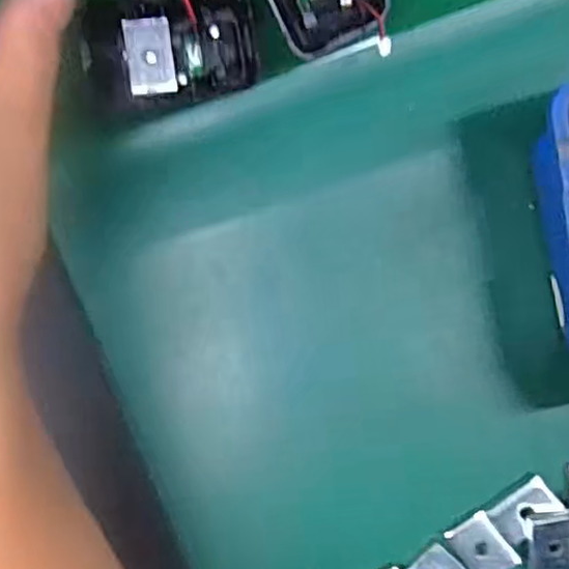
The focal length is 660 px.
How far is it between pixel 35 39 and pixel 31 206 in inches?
1.92

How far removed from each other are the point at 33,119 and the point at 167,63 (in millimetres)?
104

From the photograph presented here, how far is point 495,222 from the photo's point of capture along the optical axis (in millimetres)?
287

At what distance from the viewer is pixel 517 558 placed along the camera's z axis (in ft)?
0.947

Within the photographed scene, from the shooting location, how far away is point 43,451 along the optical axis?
0.199m

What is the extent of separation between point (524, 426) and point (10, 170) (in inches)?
9.14

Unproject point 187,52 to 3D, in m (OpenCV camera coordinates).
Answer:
(-0.042, -0.097, 0.278)

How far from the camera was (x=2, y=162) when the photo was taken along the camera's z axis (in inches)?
6.70

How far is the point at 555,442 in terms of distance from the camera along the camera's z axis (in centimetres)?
28.9

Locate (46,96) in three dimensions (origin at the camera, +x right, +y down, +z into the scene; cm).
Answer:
(-7.0, -5.4, 18.9)

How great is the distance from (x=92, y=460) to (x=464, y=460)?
16.6 centimetres

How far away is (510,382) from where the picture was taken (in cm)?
29.2

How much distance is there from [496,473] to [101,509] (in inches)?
6.93

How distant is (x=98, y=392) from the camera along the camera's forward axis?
288 mm

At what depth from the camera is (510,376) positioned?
11.50 inches

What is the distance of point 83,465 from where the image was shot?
281 mm

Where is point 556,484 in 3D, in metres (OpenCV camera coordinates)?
(0.115, 0.087, 0.289)

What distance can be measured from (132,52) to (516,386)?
21.4 cm
